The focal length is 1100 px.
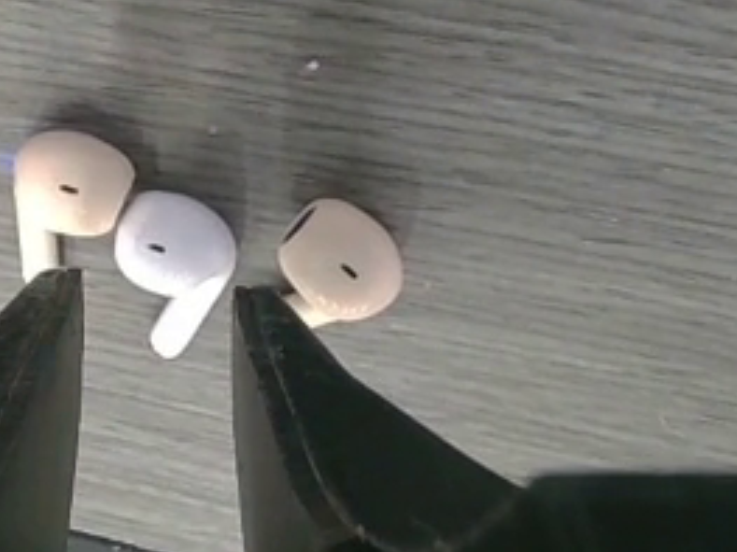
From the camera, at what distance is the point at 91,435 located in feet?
0.64

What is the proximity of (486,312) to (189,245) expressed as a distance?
0.151ft

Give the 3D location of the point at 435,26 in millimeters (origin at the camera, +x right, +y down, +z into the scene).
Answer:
(9, -33, 146)

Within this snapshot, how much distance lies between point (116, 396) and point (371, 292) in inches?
2.29

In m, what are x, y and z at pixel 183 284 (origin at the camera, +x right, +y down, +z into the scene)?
(-0.027, 0.001, 0.160)

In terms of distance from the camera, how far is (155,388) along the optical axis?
7.39 inches

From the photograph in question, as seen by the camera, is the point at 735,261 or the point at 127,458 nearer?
the point at 735,261

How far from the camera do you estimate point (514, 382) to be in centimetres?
17.9

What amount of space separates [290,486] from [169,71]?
0.285 feet

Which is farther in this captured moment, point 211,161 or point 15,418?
point 211,161

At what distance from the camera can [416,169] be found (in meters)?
0.16

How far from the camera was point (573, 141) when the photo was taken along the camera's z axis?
15.4cm

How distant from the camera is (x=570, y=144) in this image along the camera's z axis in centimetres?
15.4

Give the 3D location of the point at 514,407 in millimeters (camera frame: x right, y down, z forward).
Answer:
(22, 20, 181)

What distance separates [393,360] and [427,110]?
0.04 meters

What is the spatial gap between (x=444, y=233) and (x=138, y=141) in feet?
0.15

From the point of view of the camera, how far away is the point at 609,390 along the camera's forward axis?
178mm

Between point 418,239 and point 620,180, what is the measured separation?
2.9 cm

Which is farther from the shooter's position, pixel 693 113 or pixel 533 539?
pixel 693 113

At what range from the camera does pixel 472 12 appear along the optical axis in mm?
145

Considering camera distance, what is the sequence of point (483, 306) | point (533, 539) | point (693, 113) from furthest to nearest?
1. point (483, 306)
2. point (693, 113)
3. point (533, 539)

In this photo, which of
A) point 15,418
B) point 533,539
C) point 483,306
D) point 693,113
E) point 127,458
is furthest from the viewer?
point 127,458

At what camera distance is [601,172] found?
6.15 inches
